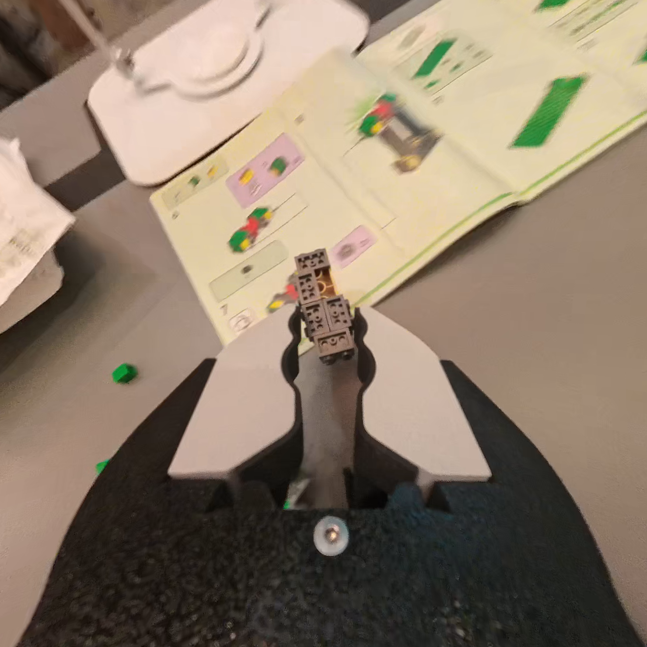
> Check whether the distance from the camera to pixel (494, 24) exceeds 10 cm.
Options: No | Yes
Yes
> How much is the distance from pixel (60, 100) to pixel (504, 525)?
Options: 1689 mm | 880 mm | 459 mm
459 mm
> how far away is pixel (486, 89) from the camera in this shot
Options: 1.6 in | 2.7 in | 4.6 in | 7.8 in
7.8 in
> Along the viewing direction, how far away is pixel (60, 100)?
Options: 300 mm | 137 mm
300 mm
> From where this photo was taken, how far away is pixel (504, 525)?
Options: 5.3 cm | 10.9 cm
5.3 cm
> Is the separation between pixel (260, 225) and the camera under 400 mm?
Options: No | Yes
Yes
